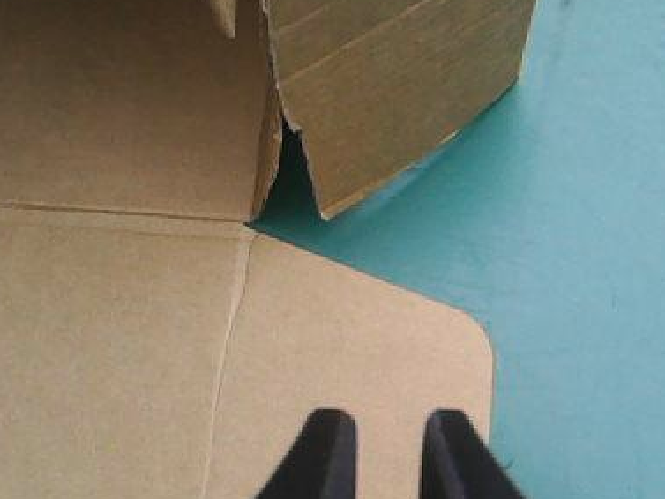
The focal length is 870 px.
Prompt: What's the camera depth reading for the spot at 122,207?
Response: 32.2 centimeters

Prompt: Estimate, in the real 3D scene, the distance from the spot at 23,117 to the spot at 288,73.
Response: 15.3 centimeters

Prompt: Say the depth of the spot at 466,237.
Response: 32.4 centimeters

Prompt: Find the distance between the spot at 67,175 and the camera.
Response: 32.5 centimeters

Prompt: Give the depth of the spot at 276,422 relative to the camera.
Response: 30.3 centimeters

